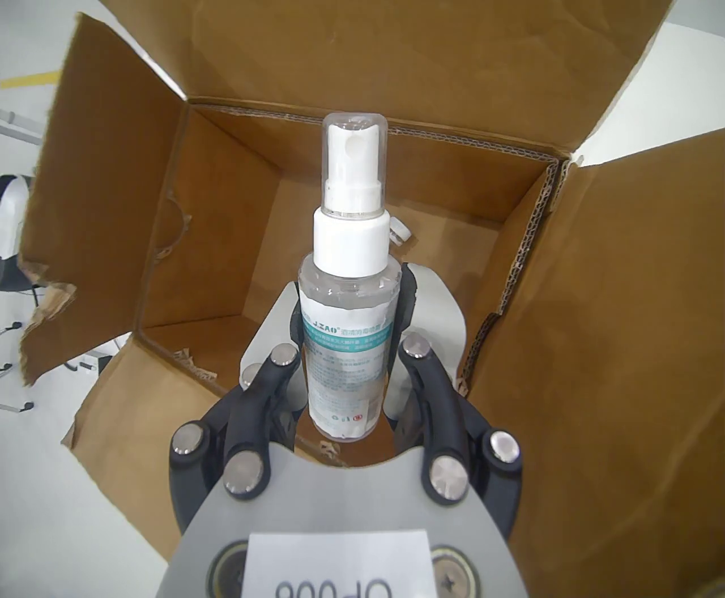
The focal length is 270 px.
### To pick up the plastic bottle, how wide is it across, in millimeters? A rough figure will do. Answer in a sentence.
The real width of the plastic bottle is roughly 37 millimeters.

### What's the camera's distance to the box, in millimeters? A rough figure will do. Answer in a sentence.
In camera coordinates, the box has a depth of 105 millimeters.

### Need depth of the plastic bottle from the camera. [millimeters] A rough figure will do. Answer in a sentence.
The plastic bottle lies at roughly 92 millimeters from the camera.

